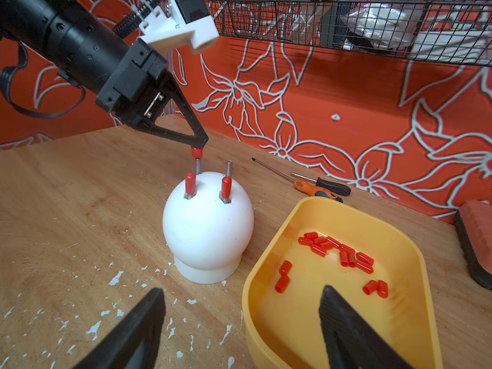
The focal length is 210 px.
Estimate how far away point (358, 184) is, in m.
0.547
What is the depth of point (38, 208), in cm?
34.9
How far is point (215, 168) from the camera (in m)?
0.522
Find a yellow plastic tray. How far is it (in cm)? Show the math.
Position in the image: (284, 335)
Opposite edges: (245, 283), (428, 283)
Size in the image = 428 − 245 = 183 px
True size ≈ 20.5 cm
Depth = focal length × true size ÷ size in the image = 210 × 20.5 ÷ 183 = 23.5 cm
